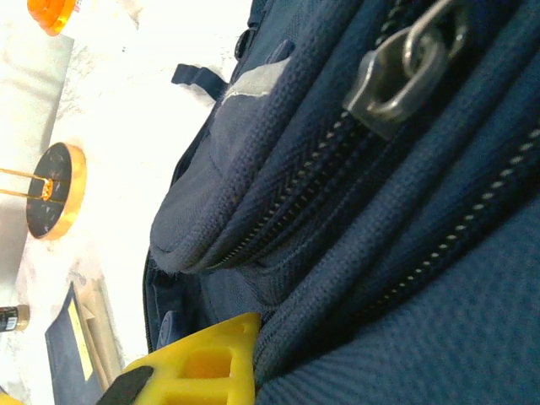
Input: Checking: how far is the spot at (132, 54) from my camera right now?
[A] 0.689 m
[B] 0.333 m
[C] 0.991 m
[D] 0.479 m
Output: [D]
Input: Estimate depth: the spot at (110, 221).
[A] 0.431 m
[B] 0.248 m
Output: [A]
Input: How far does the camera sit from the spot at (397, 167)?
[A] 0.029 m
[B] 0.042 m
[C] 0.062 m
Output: [C]
